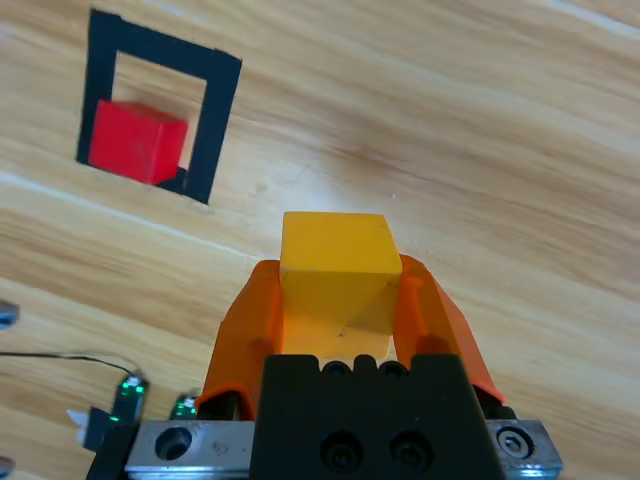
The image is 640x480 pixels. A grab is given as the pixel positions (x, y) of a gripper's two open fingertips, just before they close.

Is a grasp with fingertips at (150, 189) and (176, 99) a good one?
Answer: Yes

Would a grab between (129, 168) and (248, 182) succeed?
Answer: No

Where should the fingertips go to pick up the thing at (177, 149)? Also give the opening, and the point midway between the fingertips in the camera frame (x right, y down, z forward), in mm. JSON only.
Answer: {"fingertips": [[135, 183], [157, 90]], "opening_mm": 66, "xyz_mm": [-118, -74, 264]}

